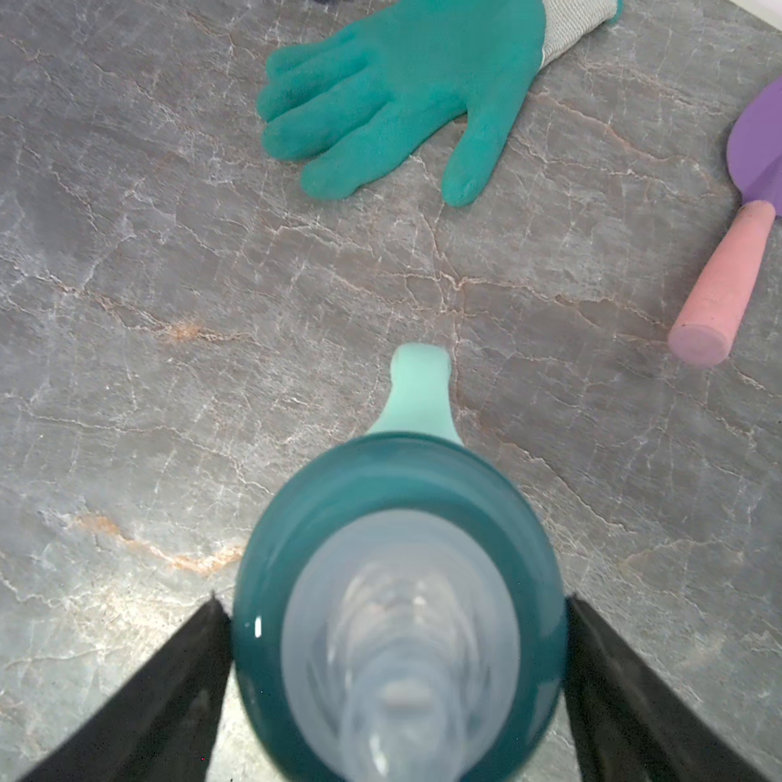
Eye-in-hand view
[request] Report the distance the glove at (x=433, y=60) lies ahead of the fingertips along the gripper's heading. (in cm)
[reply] ~24.2 cm
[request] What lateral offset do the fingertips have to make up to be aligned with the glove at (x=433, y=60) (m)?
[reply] Right by 0.022 m
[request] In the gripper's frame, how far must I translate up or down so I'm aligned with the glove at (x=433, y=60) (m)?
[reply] Up by 0.129 m
